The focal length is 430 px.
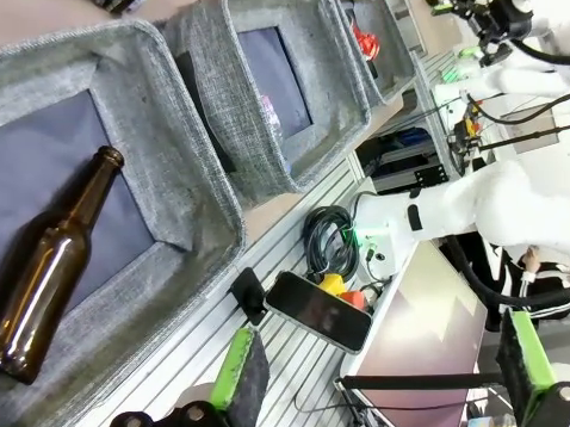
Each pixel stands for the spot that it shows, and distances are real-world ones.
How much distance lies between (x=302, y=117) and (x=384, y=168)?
173.2 cm

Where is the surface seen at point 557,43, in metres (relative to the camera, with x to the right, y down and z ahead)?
(0.507, -0.322, 0.654)

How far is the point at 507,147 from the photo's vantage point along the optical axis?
2.26 metres

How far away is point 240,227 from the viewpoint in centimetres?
38.2

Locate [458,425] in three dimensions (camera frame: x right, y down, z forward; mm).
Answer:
(412, 511, 897)

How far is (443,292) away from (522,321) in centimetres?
106.7

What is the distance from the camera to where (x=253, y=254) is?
71.9 centimetres

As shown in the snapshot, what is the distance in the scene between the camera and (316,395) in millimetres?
773

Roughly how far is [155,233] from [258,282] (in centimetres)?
33.6

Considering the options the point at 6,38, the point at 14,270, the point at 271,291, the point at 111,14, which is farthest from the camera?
the point at 271,291

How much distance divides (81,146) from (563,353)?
3277 mm

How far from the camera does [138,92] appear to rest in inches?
14.29

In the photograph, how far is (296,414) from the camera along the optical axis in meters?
0.72

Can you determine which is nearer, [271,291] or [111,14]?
[111,14]

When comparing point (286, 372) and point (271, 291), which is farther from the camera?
point (286, 372)

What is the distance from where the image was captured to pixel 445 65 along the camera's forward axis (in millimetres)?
1992

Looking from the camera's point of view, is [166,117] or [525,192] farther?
[525,192]

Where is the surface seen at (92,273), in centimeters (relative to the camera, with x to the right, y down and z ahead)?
(-16.3, 5.0, 33.8)

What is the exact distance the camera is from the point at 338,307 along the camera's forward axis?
25.32 inches

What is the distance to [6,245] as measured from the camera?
0.28 metres

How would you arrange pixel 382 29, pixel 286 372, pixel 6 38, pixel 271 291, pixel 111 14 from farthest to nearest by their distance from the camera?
pixel 382 29
pixel 286 372
pixel 271 291
pixel 111 14
pixel 6 38

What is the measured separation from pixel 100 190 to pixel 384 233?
0.70 metres

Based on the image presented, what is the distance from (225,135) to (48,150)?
0.17 meters
